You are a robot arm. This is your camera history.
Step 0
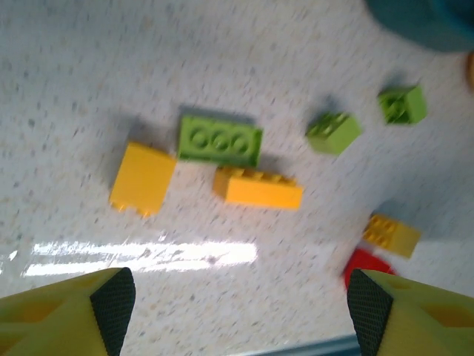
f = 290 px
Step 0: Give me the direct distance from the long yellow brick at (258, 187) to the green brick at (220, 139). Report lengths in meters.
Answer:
0.045 m
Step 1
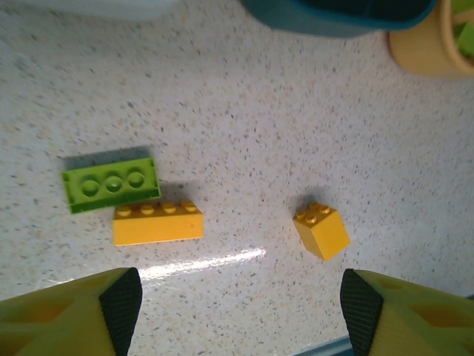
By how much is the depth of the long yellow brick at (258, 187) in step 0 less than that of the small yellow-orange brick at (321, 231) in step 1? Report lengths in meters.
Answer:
0.046 m
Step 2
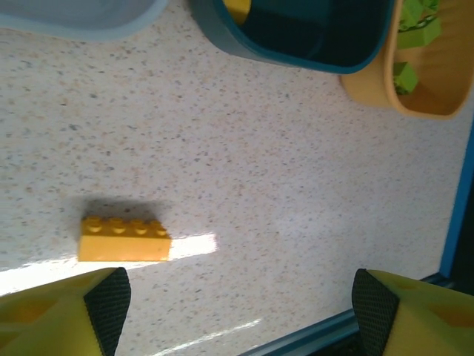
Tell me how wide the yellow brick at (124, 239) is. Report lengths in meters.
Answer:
0.032 m
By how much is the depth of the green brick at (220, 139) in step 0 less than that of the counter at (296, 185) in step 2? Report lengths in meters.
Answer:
0.099 m
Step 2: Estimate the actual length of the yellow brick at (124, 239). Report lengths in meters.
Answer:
0.063 m
